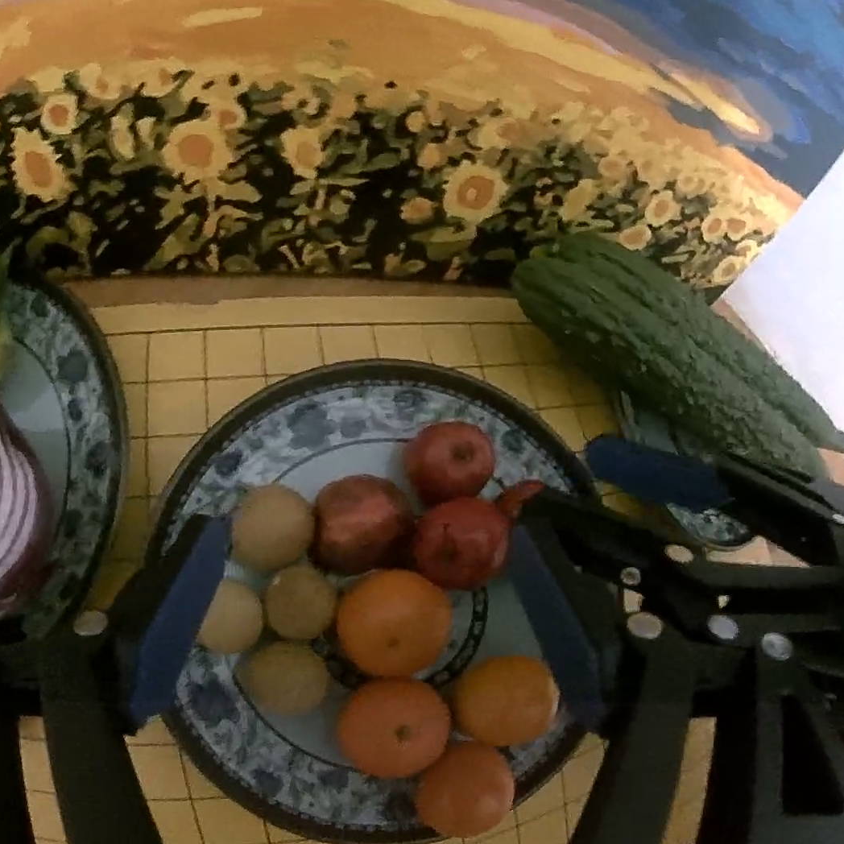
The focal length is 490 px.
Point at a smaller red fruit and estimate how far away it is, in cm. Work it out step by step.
Position in the image: (448, 461)
Edge pixels: (406, 470), (494, 450)
Size in the image = √((494 − 406)² + (470 − 450)²) = 90 px
Actual size ≈ 3.1 cm
Distance from the camera = focal length × actual size / size in the image = 490 × 3.1 / 90 = 16.9 cm
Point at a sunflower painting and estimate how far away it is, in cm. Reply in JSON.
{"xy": [72, 58], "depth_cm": 10.8}
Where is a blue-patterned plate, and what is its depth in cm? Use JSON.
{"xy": [324, 424], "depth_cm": 17.9}
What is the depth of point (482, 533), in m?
0.143
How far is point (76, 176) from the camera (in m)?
0.148
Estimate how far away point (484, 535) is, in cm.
14.3
